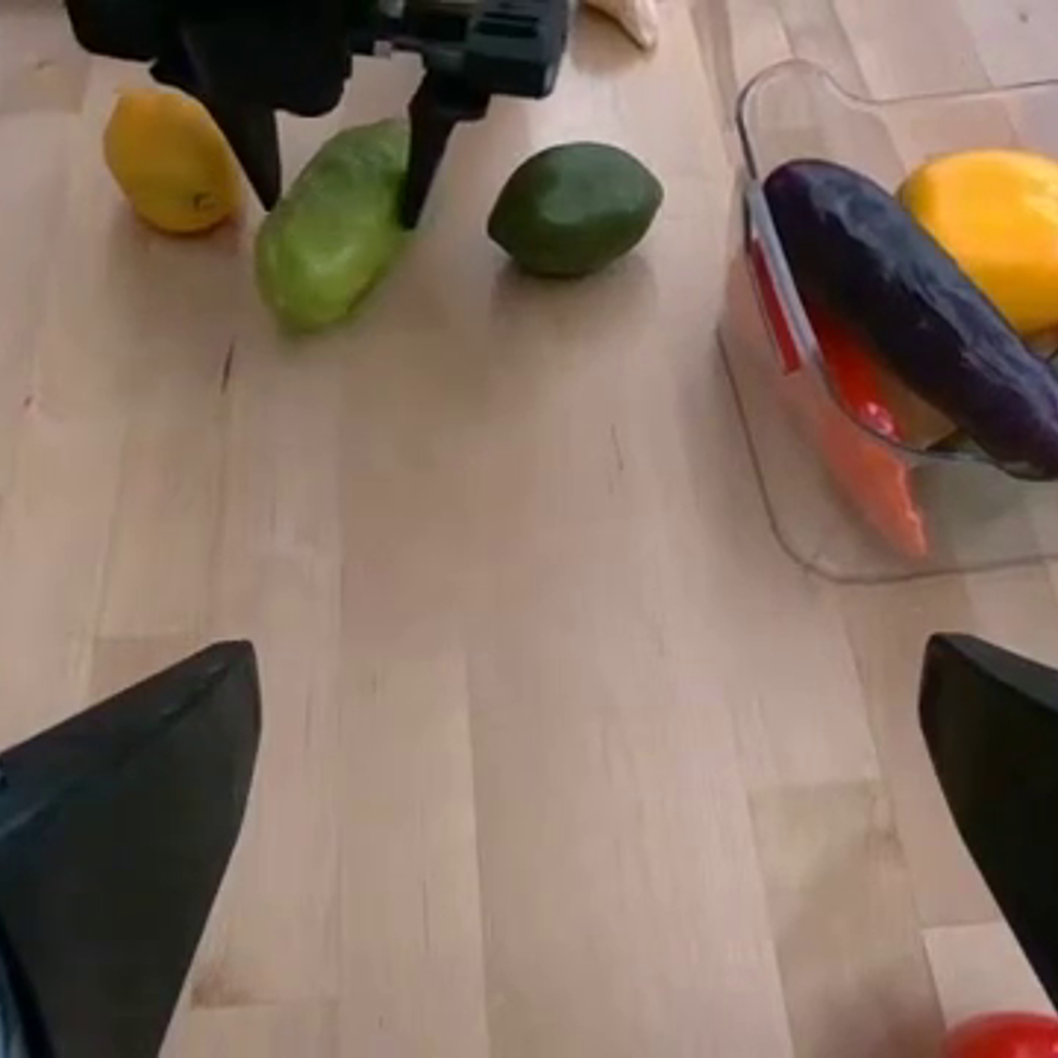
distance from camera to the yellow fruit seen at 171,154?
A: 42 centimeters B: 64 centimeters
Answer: A
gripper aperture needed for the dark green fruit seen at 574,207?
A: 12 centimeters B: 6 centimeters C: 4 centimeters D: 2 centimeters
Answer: B
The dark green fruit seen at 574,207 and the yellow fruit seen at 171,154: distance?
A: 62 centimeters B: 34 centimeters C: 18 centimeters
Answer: C
